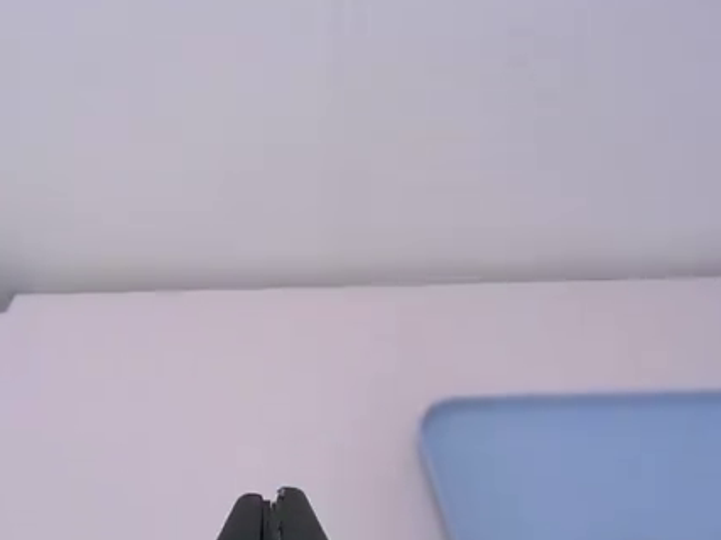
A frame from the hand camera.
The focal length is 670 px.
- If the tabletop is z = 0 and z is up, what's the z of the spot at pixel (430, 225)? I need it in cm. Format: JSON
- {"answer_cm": 5}
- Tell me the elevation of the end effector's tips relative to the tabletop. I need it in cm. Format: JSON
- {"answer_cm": 21}
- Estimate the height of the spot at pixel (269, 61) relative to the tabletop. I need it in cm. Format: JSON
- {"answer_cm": 19}
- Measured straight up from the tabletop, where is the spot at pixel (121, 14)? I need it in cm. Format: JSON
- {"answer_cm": 23}
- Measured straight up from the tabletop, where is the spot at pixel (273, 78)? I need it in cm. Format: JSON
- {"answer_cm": 18}
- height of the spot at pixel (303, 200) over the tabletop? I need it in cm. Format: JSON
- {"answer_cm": 7}
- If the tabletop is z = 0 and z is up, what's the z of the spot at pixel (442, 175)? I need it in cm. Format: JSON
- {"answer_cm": 9}
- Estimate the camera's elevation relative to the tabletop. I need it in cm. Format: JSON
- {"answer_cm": 29}
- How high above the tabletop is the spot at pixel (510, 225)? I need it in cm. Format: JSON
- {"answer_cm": 5}
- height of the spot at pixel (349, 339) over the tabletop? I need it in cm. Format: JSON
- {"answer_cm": 0}
